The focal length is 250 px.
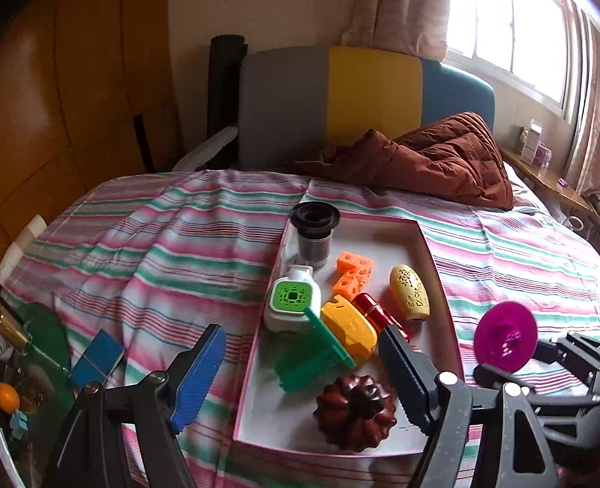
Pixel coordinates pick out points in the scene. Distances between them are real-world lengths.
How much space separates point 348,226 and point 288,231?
0.09 metres

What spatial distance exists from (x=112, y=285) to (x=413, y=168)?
549 mm

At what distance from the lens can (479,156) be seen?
492mm

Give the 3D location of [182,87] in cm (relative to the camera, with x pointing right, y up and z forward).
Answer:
(-67.3, 91.2, 111.1)

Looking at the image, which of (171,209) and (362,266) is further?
(171,209)

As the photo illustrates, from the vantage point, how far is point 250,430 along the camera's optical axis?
0.16 meters

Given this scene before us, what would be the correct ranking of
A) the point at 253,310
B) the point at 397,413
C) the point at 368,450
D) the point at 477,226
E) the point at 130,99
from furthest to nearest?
the point at 130,99 > the point at 477,226 > the point at 253,310 > the point at 397,413 > the point at 368,450

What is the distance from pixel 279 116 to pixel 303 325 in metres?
0.94

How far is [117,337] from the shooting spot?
0.22 m

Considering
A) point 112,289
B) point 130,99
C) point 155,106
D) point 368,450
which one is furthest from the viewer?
point 155,106

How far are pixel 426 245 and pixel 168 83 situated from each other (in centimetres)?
148.6

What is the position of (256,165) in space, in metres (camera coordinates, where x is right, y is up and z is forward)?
(-0.193, 0.349, 1.048)

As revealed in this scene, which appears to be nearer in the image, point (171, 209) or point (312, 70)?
point (171, 209)

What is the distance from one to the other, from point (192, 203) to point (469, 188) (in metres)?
0.57

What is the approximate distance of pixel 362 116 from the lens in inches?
33.99

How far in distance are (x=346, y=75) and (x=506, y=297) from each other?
0.92 m

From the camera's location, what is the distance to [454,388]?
0.195 feet

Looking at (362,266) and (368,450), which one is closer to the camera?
(368,450)

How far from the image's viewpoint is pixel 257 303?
0.884ft

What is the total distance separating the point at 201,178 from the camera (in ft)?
1.69

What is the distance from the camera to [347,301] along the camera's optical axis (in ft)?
0.78

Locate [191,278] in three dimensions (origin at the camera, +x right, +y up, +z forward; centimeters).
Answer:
(-14.3, -4.5, 30.3)

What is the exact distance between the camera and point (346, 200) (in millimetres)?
438
